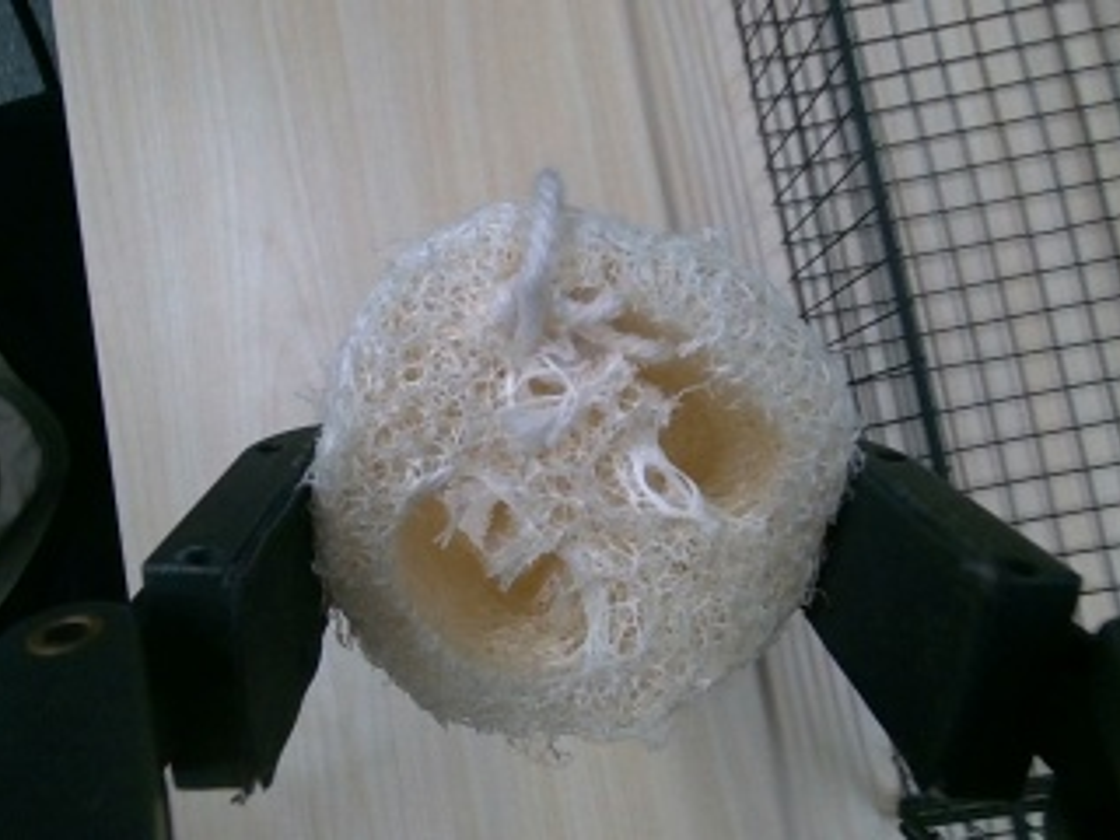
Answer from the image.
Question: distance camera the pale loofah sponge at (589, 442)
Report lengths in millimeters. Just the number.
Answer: 70

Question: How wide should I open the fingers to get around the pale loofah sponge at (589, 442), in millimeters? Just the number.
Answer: 50

